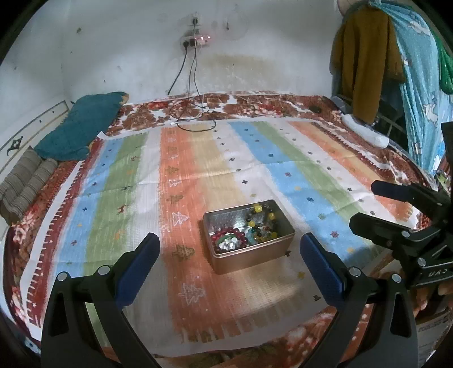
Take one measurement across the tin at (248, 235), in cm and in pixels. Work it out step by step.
Real size ≈ 11.2 cm
Opposite edges: (241, 205), (256, 265)
Size in pixels = √((256 − 241)² + (265 − 205)²) = 62 px
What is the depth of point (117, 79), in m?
0.788
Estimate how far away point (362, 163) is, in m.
0.611
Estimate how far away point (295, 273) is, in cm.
26.7
